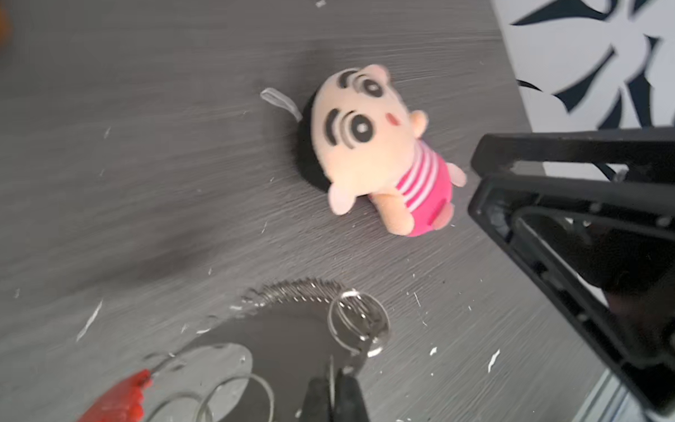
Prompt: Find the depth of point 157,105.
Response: Roughly 12 inches.

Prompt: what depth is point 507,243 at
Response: It's about 5 inches away.

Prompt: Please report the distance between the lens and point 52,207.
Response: It's 10 inches away.

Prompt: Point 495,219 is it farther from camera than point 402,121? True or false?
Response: False

